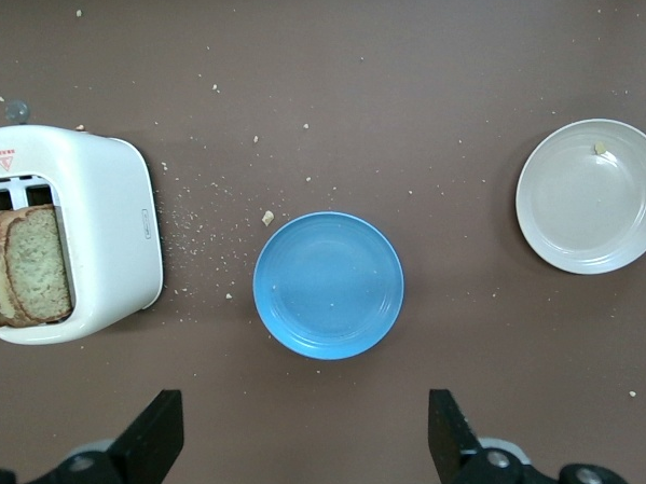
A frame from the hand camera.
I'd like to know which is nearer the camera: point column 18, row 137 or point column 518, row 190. Point column 18, row 137
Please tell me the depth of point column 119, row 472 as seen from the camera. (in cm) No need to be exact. 11 cm
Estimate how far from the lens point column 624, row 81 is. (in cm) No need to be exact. 52 cm
